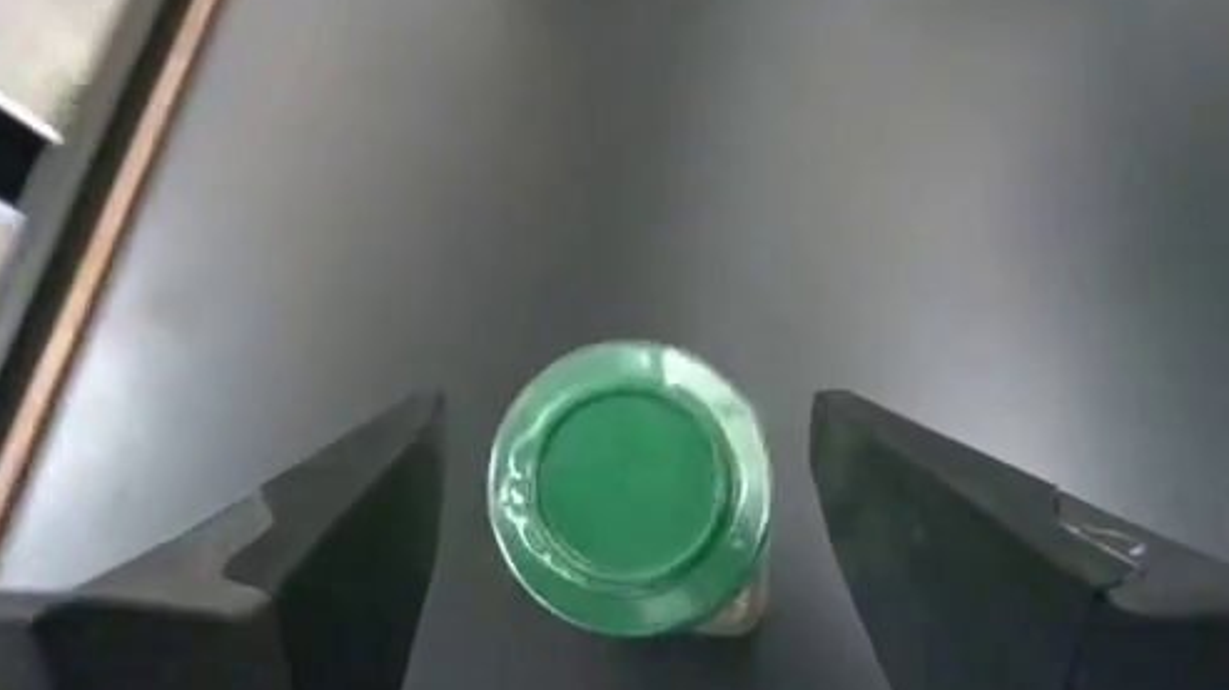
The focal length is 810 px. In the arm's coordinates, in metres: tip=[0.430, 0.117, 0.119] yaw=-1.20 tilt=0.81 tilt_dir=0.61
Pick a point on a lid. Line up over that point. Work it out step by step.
Lid: at (624, 486)
Going straight down, the gripper lands at: (648, 446)
Error right in the image ≈ -0.004 m
Error up in the image ≈ -0.006 m
Image right, in the arm's axes = (cos(yaw), sin(yaw)) = (cos(-1.20), sin(-1.20)) = (0.362, -0.932)
Image up, in the arm's axes = (-sin(yaw), cos(yaw)) = (0.932, 0.362)
Move = error right × image right + error up × image up = -0.004 × (0.362, -0.932) + (-0.006) × (0.932, 0.362) = (-0.007, 0.002) m
New position = tip + move = (0.430, 0.117) + (-0.007, 0.002) = (0.423, 0.119) m
Distance to move = √((-0.007)² + 0.002²) = 0.007 m
Lined up to begin with (within 0.02 m)? 0.007 < 0.02, so yes
